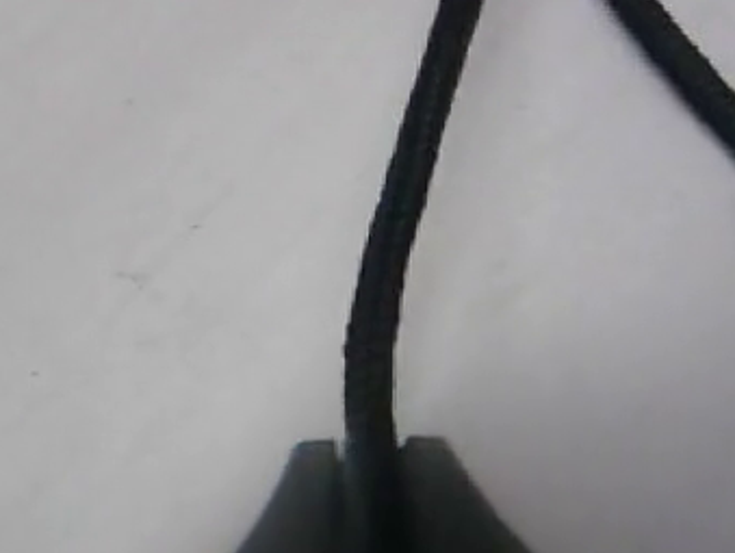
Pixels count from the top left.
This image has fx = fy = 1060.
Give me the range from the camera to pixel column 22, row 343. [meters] 0.184
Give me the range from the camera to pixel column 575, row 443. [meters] 0.168
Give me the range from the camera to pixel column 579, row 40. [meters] 0.179
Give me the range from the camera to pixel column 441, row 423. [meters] 0.171
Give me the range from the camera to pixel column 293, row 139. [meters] 0.183
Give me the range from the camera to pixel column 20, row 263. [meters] 0.186
